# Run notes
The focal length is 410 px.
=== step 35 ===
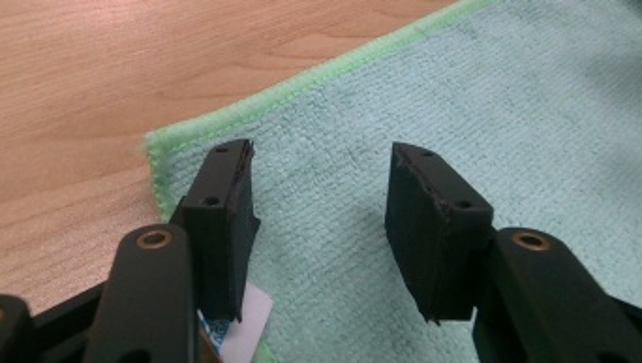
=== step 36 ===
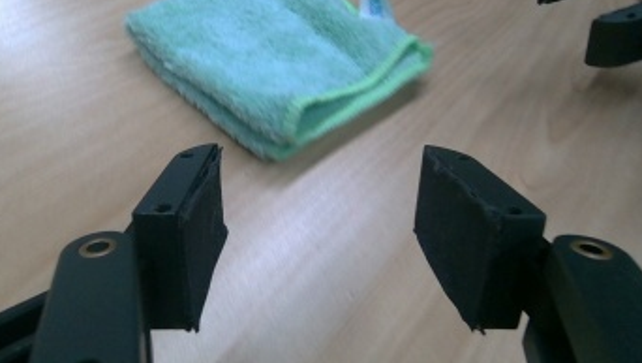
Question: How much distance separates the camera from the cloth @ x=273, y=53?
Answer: 0.223 m

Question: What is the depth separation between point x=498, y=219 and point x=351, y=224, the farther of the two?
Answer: 0.111 m

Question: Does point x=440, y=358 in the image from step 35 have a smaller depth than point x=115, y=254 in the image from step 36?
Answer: No

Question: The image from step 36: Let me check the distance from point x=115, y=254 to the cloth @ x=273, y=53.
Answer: 0.180 m

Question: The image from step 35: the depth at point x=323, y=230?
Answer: 0.101 m

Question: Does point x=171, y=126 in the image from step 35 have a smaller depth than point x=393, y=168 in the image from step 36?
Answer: Yes

